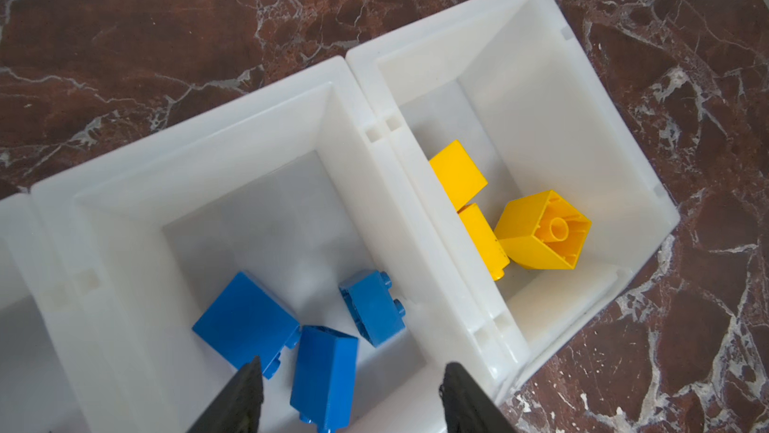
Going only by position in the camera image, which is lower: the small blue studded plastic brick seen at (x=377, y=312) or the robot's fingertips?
the robot's fingertips
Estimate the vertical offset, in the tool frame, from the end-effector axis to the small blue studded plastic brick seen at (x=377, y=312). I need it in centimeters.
down 3.4 centimeters
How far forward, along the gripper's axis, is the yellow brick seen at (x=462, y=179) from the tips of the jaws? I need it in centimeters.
11.1 centimeters
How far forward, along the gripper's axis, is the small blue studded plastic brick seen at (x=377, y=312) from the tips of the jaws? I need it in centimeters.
6.1 centimeters
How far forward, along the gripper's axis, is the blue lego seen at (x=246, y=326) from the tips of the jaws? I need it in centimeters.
4.8 centimeters
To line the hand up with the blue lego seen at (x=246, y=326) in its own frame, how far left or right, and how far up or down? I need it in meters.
left 0.049 meters, down 0.029 meters
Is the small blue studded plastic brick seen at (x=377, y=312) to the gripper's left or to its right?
right
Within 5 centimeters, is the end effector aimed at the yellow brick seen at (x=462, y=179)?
no
